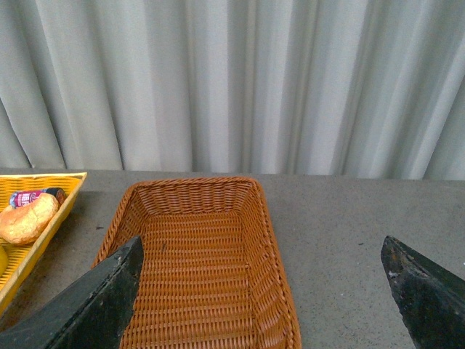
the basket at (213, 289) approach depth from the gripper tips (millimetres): 191
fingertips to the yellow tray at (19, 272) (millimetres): 411
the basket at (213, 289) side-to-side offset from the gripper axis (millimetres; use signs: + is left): +35
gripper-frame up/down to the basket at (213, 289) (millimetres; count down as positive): +261
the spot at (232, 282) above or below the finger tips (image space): below
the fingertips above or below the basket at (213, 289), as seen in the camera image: above
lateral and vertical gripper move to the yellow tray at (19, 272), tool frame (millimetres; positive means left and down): [+288, +226]
